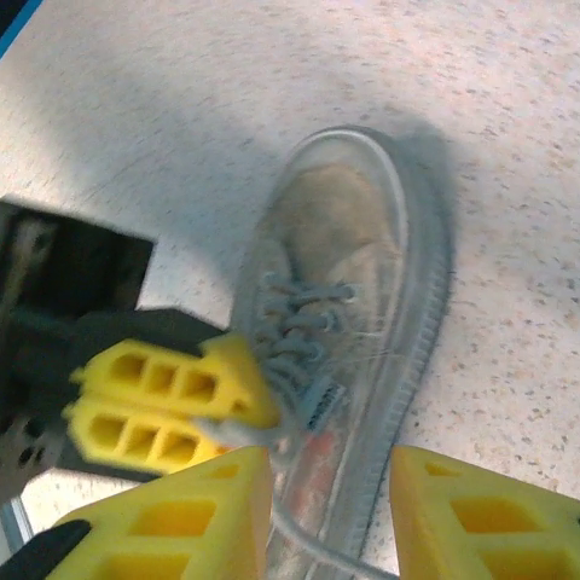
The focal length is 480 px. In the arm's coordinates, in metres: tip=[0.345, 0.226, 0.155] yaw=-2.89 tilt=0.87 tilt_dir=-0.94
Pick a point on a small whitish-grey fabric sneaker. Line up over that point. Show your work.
Small whitish-grey fabric sneaker: pixel (338, 308)
Spot straight below the gripper: (454, 461)
Offset right in the picture: about -0.036 m
Offset up in the picture: about 0.065 m
Picture right, in the arm's axes = (cos(yaw), sin(yaw)) = (cos(-2.89), sin(-2.89)) = (-0.969, -0.249)
Picture up, in the arm's axes = (-sin(yaw), cos(yaw)) = (0.249, -0.969)
Move = offset right * picture right + offset up * picture up = -0.036 * (-0.969, -0.249) + 0.065 * (0.249, -0.969) = (0.051, -0.054) m
New position = tip + move = (0.345, 0.226) + (0.051, -0.054) = (0.396, 0.172) m
Length of the move = sqrt(0.051^2 + (-0.054)^2) = 0.074 m
Lined up already (within 0.02 m)? 0.074 >= 0.02, so no
